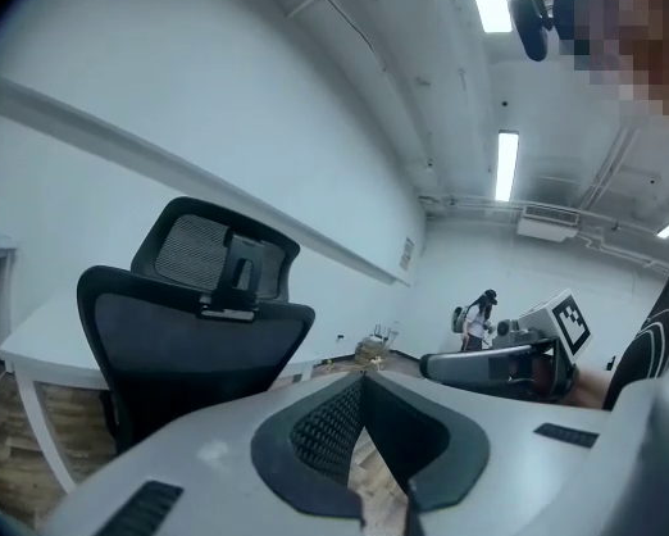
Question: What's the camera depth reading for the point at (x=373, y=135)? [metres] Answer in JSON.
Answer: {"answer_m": 1.96}

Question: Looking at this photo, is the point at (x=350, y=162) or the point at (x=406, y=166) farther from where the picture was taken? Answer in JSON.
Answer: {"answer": "point at (x=406, y=166)"}

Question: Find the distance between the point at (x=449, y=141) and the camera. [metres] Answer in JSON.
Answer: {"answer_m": 1.99}

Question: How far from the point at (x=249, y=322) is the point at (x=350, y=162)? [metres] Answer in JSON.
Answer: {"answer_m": 1.87}

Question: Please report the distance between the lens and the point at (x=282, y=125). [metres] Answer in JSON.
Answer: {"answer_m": 1.23}

